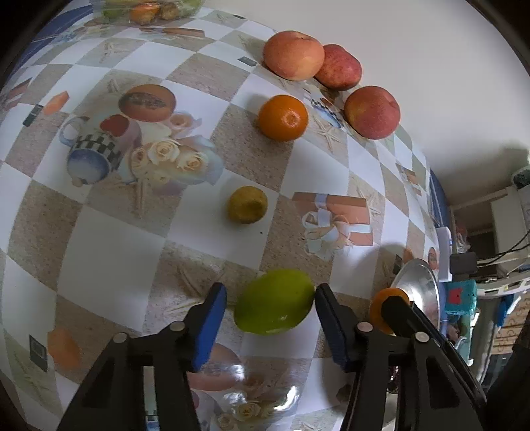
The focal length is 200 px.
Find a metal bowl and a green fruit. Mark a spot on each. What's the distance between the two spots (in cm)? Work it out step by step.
Metal bowl: at (416, 278), depth ≈ 22.2 cm
Green fruit: at (277, 301), depth ≈ 10.7 cm
Difference in the image plane ≈ 20.2 cm
Depth difference = 22.2 − 10.7 = 11.5 cm
Distance = √(difference in the image plane² + depth difference²) = √(20.2² + 11.5²) = 23.2 cm
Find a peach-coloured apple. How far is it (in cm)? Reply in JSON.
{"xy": [372, 111], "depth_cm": 19.5}
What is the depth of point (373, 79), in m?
0.27
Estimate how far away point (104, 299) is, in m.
0.09
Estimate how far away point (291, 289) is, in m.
0.11
